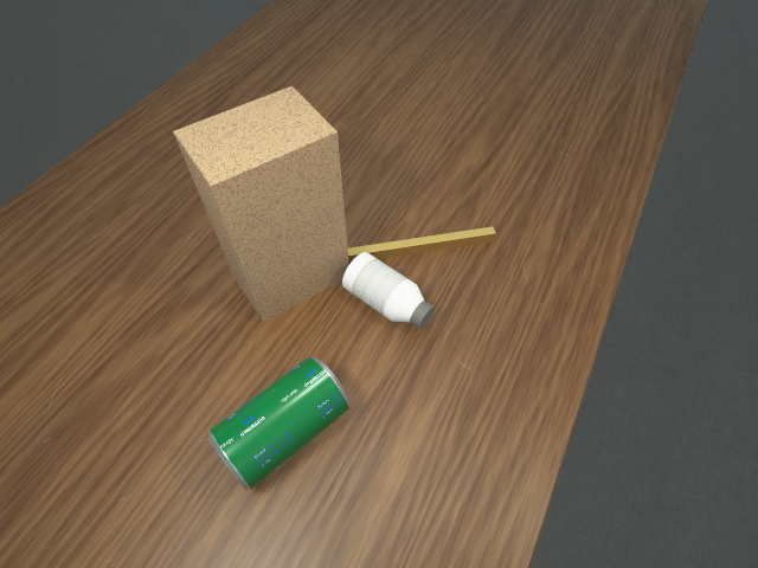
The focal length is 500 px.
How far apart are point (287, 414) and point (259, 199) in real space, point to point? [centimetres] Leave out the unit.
19.4
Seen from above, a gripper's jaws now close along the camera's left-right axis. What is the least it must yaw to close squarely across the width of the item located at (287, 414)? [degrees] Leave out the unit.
49
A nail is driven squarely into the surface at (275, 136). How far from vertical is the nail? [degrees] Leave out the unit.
0
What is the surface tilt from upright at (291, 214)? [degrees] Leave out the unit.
0
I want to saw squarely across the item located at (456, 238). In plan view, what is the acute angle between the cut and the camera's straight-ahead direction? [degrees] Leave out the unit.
11
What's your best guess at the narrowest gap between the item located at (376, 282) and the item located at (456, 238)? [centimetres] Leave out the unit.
1.5
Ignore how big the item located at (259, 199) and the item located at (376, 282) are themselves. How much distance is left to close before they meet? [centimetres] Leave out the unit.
1.3
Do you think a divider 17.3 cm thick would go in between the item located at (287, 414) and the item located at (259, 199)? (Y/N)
N
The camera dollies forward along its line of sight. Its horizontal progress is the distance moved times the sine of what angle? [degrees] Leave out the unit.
35
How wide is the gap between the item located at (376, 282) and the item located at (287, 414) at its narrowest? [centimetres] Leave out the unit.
9.4
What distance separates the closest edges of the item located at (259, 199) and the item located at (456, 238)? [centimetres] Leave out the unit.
0.6
